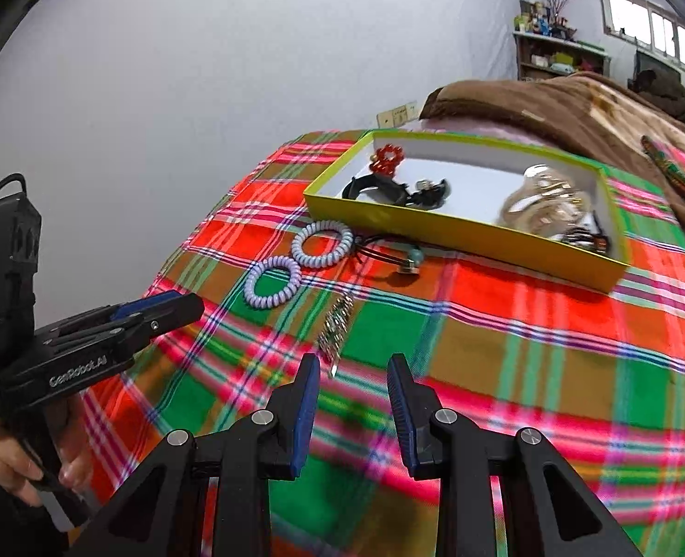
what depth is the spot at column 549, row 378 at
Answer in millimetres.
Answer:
I'd say 125 mm.
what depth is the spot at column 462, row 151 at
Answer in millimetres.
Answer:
I'd say 277 mm.
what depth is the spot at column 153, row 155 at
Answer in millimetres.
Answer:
I'd say 637 mm.
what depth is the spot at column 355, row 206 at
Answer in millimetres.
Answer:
I'd say 225 mm.
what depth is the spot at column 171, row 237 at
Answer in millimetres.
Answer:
I'd say 800 mm.
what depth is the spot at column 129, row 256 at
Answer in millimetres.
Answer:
I'd say 722 mm.
